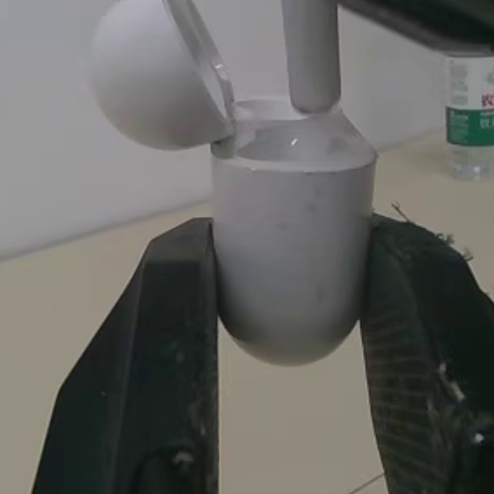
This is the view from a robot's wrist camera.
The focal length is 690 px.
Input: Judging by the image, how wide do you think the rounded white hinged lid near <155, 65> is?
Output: 1.5 cm
